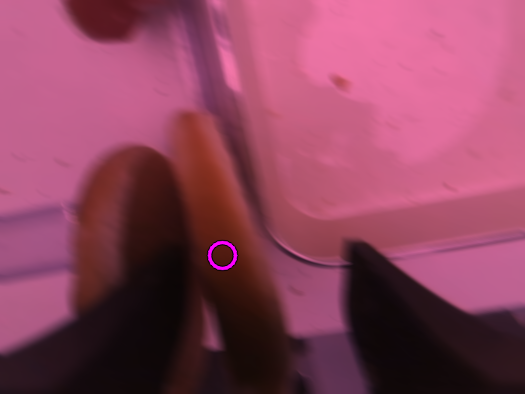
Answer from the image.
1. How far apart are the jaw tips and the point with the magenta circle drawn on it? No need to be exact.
32 mm in a straight line.
